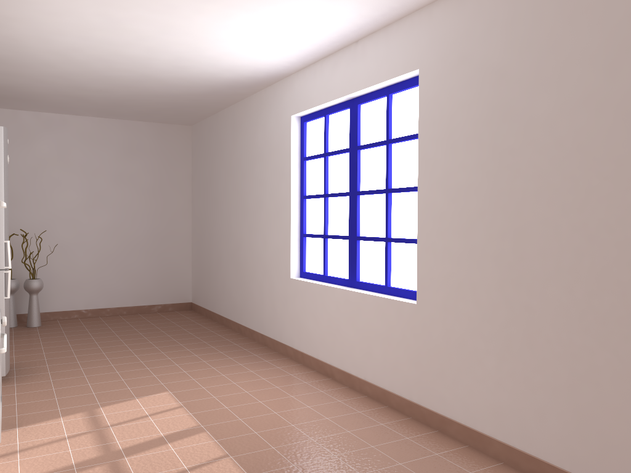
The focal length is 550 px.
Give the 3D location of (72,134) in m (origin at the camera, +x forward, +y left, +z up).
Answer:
(6.69, 2.98, 1.25)

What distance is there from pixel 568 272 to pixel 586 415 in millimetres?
621

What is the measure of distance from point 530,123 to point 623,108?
449 mm

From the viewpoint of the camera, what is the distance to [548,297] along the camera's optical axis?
253cm

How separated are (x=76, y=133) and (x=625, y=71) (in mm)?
6178

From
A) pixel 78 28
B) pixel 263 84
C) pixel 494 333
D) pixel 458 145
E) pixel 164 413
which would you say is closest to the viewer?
pixel 494 333

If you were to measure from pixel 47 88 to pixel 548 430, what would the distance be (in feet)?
17.1

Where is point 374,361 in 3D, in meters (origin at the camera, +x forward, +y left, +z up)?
(3.74, -0.40, -0.85)

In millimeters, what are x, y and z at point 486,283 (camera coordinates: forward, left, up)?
(2859, -895, -247)

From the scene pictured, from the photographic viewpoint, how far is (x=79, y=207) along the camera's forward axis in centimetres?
675

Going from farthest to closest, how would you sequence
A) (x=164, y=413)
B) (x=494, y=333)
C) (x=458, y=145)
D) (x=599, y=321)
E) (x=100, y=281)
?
(x=100, y=281) > (x=164, y=413) > (x=458, y=145) > (x=494, y=333) > (x=599, y=321)

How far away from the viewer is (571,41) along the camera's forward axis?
7.93ft

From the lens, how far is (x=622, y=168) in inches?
87.4

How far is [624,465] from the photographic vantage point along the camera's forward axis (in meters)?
2.22

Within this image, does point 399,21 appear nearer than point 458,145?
No

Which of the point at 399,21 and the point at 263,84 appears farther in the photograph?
the point at 263,84

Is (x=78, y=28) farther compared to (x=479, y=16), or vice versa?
(x=78, y=28)

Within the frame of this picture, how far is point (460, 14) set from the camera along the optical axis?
3005 millimetres

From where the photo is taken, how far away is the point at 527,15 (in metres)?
2.62

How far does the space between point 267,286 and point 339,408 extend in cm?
193

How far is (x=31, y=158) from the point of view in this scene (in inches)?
255

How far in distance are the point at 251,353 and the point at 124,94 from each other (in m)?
2.92

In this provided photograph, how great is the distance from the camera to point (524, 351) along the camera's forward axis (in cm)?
265
